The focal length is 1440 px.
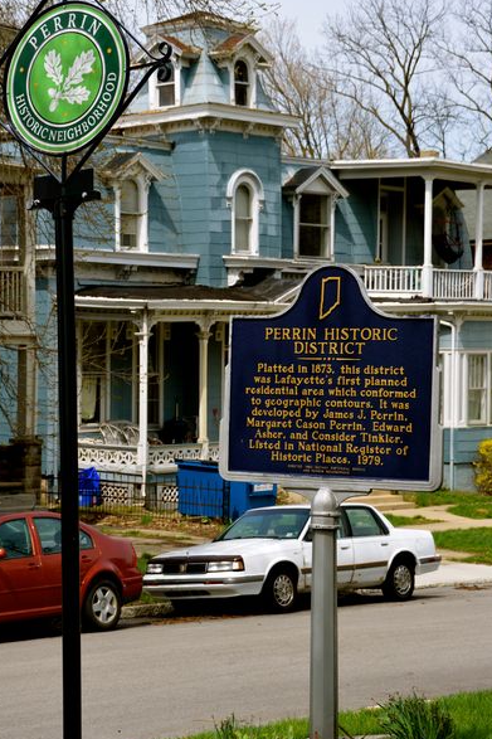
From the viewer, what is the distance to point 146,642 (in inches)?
634

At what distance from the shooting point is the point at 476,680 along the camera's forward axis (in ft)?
42.9

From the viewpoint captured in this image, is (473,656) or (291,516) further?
(291,516)

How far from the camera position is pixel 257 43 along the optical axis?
34.7m

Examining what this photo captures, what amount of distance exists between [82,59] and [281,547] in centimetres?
1264

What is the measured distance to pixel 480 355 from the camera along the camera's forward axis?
36.8m

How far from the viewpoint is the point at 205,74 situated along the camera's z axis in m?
34.3

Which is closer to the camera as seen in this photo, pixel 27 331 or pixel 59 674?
pixel 59 674

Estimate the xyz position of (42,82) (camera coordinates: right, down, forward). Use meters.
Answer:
(-0.98, -1.38, 6.92)

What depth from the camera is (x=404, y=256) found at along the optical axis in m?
39.7

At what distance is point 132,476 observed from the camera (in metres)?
31.3

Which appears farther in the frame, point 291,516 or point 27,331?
point 27,331

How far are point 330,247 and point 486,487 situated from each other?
7.47 m

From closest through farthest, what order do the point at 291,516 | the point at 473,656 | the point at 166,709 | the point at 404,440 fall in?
the point at 404,440, the point at 166,709, the point at 473,656, the point at 291,516

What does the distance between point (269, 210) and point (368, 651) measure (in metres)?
21.9

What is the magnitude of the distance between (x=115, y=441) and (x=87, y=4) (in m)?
26.2

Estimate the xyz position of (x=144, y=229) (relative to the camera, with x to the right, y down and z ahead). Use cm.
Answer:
(-239, -327, 3379)

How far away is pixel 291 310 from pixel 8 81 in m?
2.47

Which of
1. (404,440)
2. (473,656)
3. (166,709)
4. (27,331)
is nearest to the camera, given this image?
(404,440)

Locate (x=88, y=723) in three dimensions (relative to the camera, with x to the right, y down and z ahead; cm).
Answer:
(-122, 274, 1112)

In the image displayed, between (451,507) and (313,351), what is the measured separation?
77.9 ft

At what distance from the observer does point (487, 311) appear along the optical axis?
36336 mm

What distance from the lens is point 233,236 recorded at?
34987 millimetres
